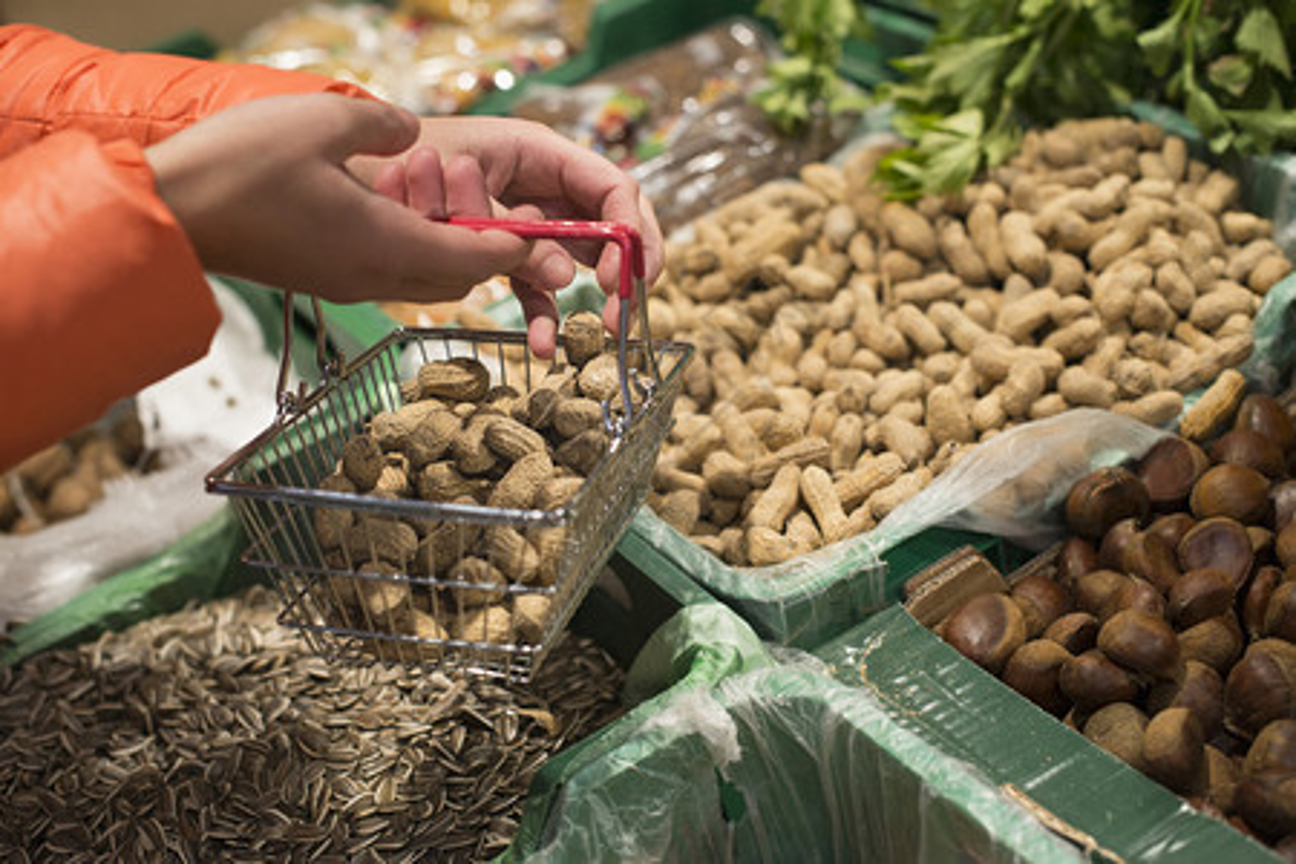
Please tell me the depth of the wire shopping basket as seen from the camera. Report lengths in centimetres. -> I'd estimate 60.1 cm.
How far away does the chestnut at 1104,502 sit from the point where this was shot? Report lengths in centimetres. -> Its depth is about 71.2 cm.
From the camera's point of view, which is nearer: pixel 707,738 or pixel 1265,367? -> Pixel 707,738, by the look of it.
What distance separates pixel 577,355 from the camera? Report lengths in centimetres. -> About 64.5 cm.
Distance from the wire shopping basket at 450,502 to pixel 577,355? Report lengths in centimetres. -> Approximately 8.0 cm.
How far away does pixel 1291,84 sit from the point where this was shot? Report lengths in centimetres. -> Maybe 89.6 cm.
